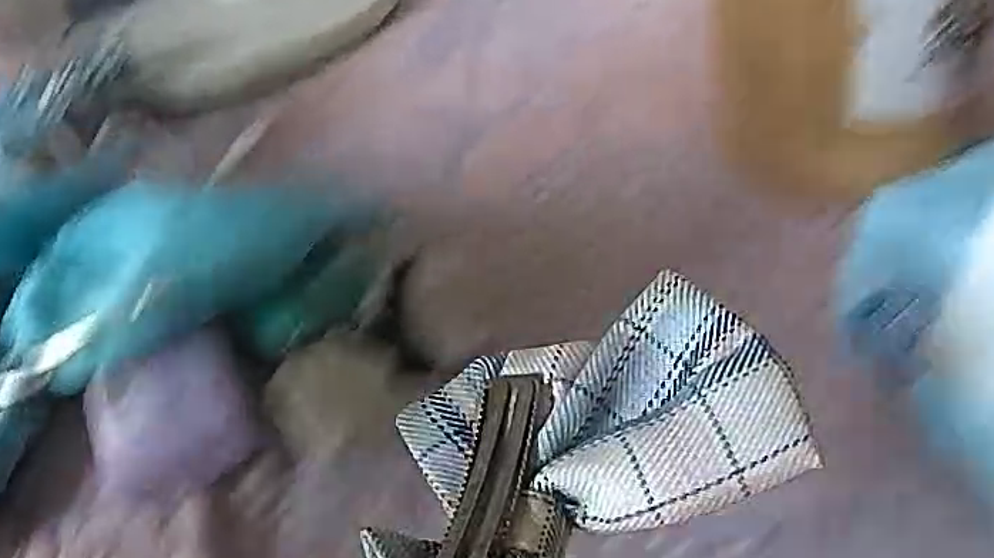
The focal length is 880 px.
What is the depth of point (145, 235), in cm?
23.5
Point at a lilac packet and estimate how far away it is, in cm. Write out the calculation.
Pixel: (174, 417)
Endpoints: (139, 359), (197, 491)
Apparent span = sqrt((197 - 139)^2 + (491 - 359)^2) = 144 px
True span ≈ 3.8 cm
Depth = focal length * true span / apparent span = 880 * 3.8 / 144 = 23.2 cm
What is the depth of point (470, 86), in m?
0.32
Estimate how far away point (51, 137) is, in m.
0.27
